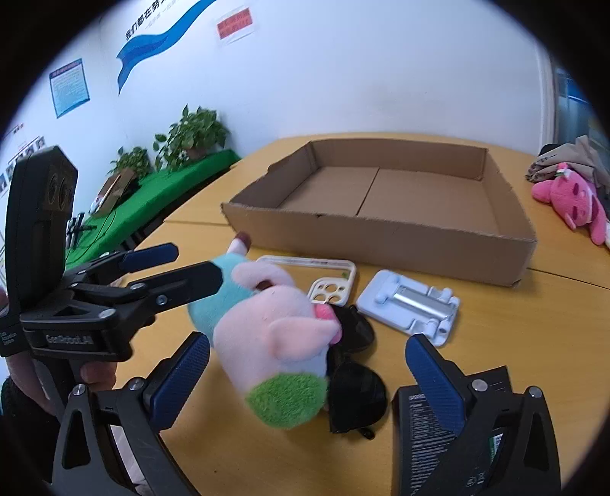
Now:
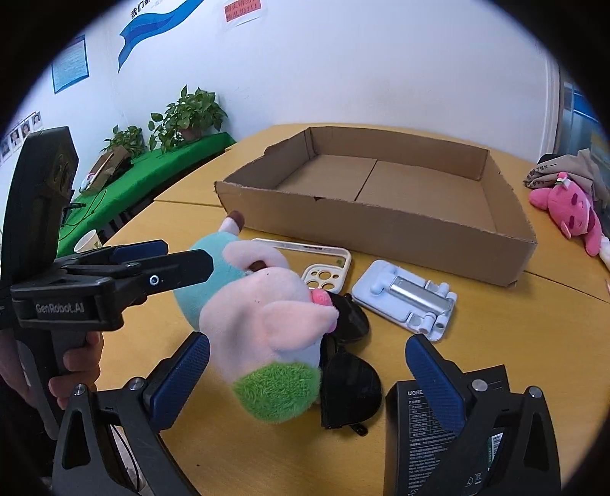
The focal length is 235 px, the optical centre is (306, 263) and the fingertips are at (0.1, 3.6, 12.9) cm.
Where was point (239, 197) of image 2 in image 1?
[245, 218]
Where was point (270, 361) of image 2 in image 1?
[278, 372]
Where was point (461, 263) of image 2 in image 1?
[462, 267]
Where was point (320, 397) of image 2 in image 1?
[327, 404]
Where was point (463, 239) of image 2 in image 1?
[461, 244]
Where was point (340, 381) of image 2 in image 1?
[348, 389]
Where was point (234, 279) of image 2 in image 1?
[243, 298]
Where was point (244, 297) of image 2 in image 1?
[253, 315]
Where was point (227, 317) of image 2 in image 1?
[237, 334]
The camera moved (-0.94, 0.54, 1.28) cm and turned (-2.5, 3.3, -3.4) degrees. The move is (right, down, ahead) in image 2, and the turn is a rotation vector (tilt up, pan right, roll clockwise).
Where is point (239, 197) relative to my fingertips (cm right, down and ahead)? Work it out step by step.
Same point in image 1: (245, 218)
Lens distortion: small
Without the rotation = (245, 218) rotated by (2.5, -3.3, 3.4) degrees = (233, 202)
Shift in x = 233 - 239 = -6 px, too small to triangulate
Estimated depth ≈ 30.9 cm
Right of the camera ≈ -9.4 cm
Down from the camera ≈ -9.2 cm
From the fingertips = (right, down, depth) - fingertips = (-9.4, -9.2, 30.9) - (0.1, 3.6, 12.9) = (-9.5, -12.8, 18.0) cm
Would the fingertips close on that exact spot? no
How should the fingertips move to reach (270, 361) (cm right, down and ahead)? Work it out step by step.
Same point in image 1: (278, 372)
Lens distortion: too large to triangulate
Estimated depth ≈ 13.4 cm
Right of the camera ≈ -2.2 cm
Down from the camera ≈ 6.0 cm
From the fingertips = (right, down, depth) - fingertips = (-2.2, 6.0, 13.4) - (0.1, 3.6, 12.9) = (-2.3, 2.4, 0.5) cm
Would the fingertips close on that exact spot? no
